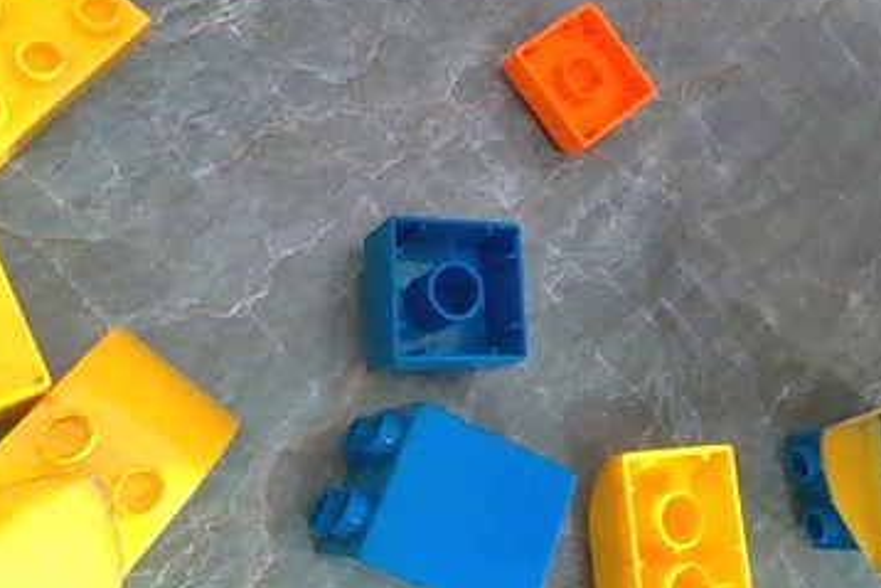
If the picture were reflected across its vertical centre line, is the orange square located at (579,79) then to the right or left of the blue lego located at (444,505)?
left
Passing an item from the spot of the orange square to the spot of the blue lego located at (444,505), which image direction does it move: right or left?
left
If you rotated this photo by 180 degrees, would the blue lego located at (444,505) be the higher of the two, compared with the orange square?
yes
